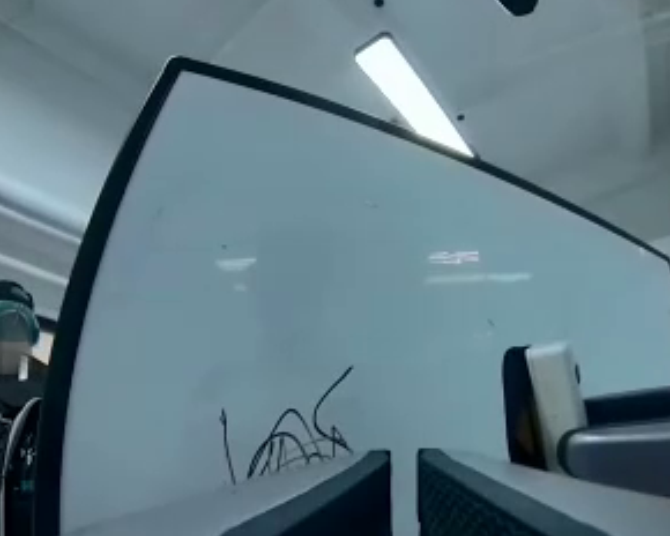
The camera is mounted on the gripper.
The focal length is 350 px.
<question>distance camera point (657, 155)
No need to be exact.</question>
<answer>Around 234 centimeters</answer>
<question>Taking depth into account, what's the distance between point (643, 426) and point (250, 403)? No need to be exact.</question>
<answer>Around 27 centimeters</answer>
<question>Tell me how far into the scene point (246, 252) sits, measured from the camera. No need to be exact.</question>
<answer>Around 32 centimeters</answer>
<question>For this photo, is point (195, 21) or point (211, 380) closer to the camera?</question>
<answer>Point (211, 380)</answer>
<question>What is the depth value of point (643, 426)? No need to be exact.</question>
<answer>Around 11 centimeters</answer>
